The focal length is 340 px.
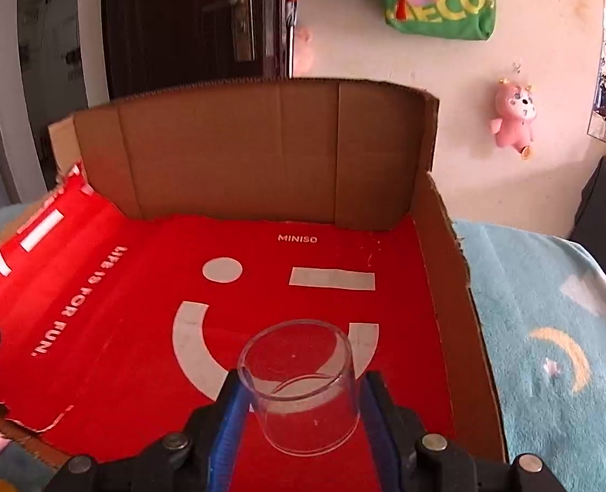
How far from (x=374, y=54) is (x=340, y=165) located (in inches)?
33.94

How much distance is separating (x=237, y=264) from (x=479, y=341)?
0.655 ft

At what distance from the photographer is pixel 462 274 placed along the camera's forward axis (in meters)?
0.14

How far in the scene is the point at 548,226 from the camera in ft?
3.44

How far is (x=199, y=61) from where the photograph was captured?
2.658ft

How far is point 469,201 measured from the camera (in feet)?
3.62

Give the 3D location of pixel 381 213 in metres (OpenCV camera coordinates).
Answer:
(0.071, -0.031, 0.297)

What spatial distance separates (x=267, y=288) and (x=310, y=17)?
100.5 centimetres

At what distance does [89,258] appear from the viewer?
278mm

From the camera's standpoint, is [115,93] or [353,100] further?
[115,93]

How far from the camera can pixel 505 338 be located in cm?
20.3

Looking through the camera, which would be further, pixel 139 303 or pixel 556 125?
pixel 556 125

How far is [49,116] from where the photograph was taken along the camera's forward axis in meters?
3.46

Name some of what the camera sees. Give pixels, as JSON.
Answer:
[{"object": "clear plastic cylinder", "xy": [300, 385]}]

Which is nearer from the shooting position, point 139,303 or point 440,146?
point 139,303

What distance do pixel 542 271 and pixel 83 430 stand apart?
400 millimetres

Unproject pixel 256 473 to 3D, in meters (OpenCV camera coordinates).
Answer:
(-0.023, 0.106, 0.129)

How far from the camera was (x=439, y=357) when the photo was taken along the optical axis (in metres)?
0.16
